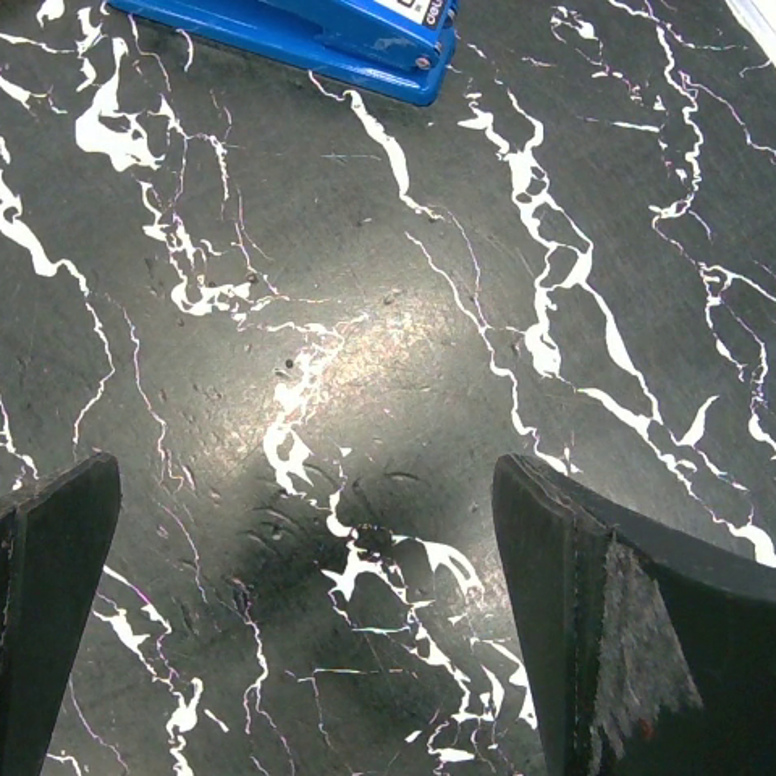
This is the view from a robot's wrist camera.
<question>Compute the lateral displacement of the blue stapler @ x=390, y=47 from the center of the fingertips. Tell me briefly.</question>
<answer>Something like 0.030 meters right.</answer>
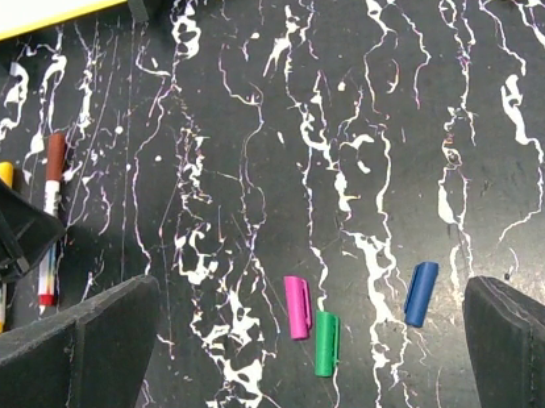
<question>Compute the lateral displacement of the pink cap @ x=299, y=307 from the center of the fingertips. Tell me briefly.</question>
<answer>Something like 0.017 meters left.</answer>
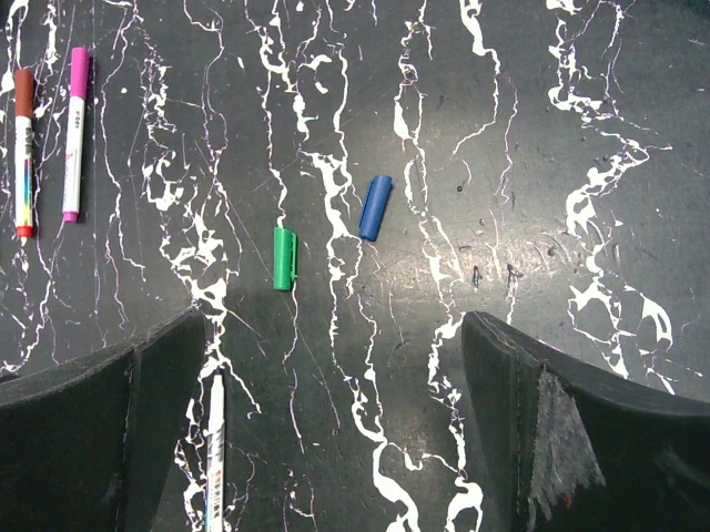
<question>Compute the lateral displacement of the blue cap @ x=381, y=185 from the center of the fingertips. Tell me briefly.</question>
<answer>Something like 0.027 meters right.</answer>
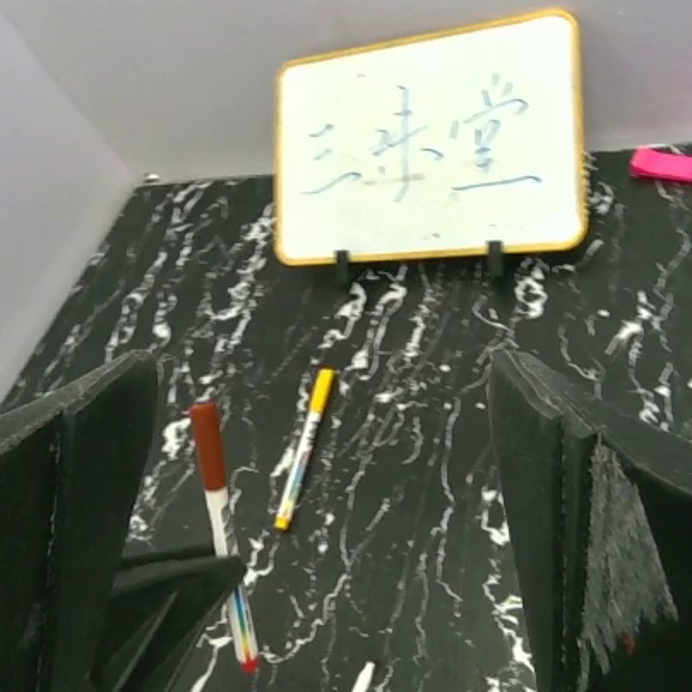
<question>Compute the lateral displacement of the red-brown cap @ x=204, y=413 from the center of the fingertips. Tell me briefly.</question>
<answer>Something like 0.058 meters left.</answer>
